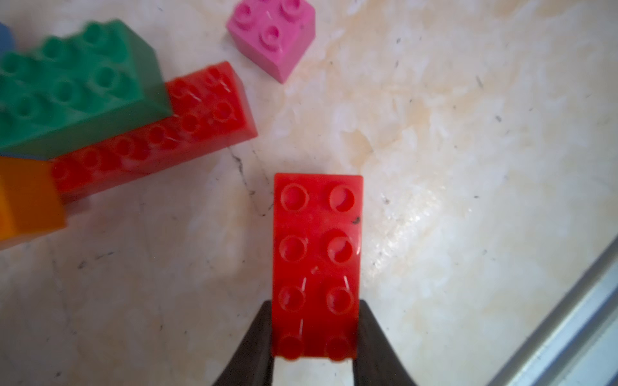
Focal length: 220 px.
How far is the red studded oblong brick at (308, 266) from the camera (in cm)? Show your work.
Physical size ≈ 3.1 cm
Opposite edges: (273, 266), (359, 268)
Apparent size = √((359 − 273)² + (268 − 266)²) = 86 px
Depth = focal length × physical size / apparent size = 220 × 3.1 / 86 = 7.9 cm
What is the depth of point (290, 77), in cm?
12.2
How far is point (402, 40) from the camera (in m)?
0.12
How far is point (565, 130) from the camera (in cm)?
12.0
